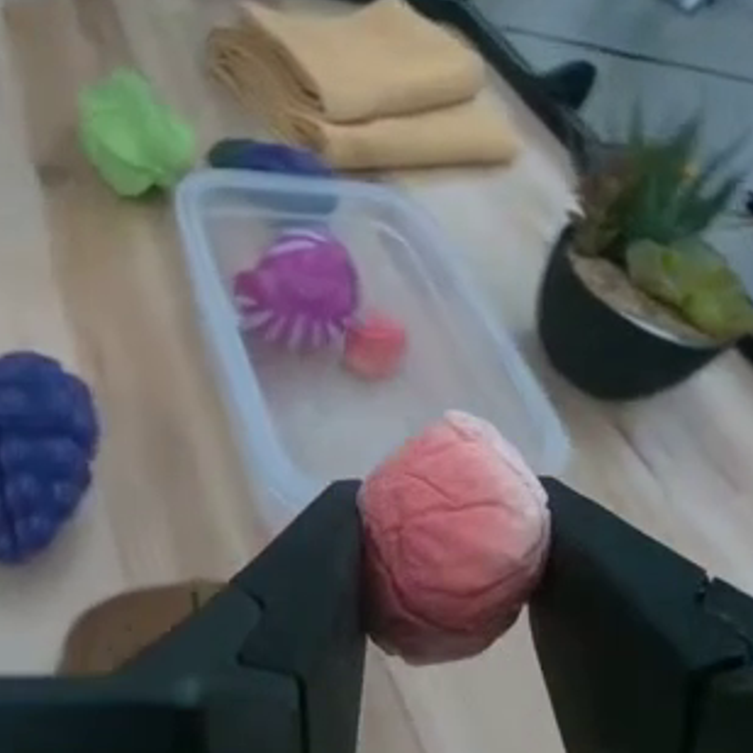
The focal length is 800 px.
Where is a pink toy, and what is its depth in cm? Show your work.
Position in the image: (454, 505)
Edges: (447, 415), (463, 656)
Span in pixels = √((463 - 447)² + (656 - 415)²) = 242 px
True span ≈ 2.9 cm
Distance from the camera = focal length · true span / span in pixels = 800 · 2.9 / 242 = 9.6 cm
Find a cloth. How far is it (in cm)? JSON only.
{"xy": [361, 84], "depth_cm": 49.3}
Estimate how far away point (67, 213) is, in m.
0.371
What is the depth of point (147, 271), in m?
0.362
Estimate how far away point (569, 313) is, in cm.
38.7
